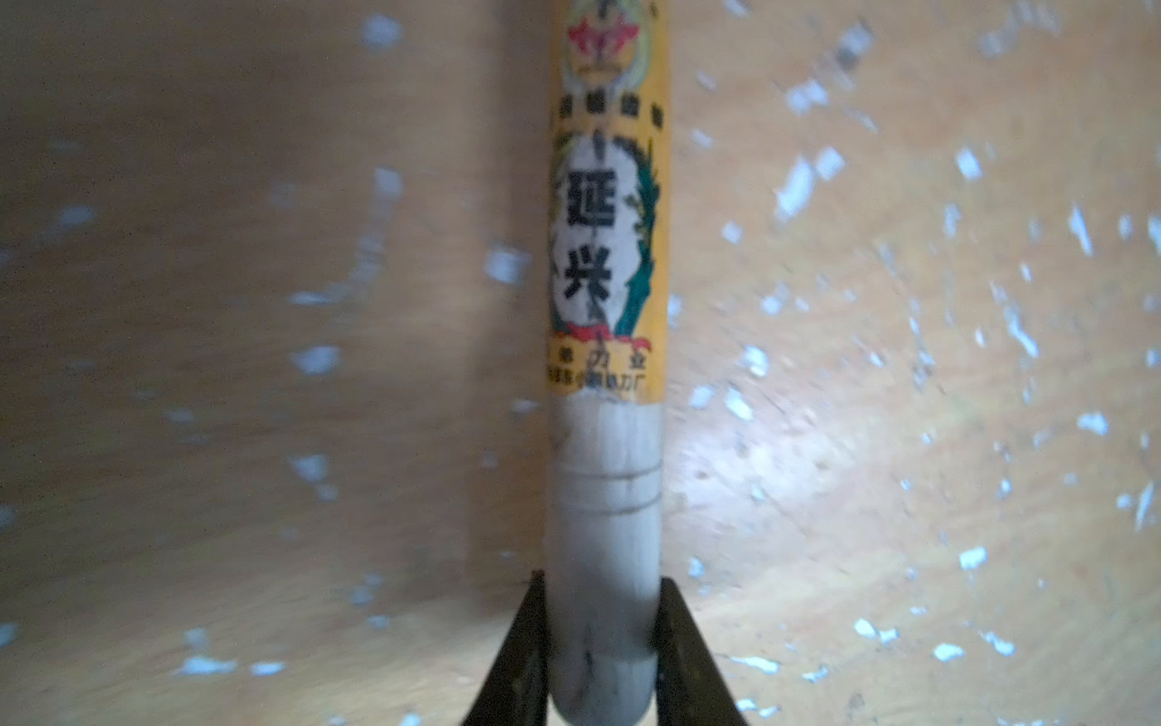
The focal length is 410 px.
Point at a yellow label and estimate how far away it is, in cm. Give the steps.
Location: (610, 41)
Endpoints: (550, 199), (668, 201)
Size in pixels = sqrt((668 - 550)**2 + (201 - 199)**2) = 118 px
Real size ~ 2.2 cm
Distance from the camera = focal length * real size / size in pixels = 410 * 2.2 / 118 = 7.6 cm
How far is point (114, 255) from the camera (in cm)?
9.0
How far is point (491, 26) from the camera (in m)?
0.090
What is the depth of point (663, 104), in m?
0.075
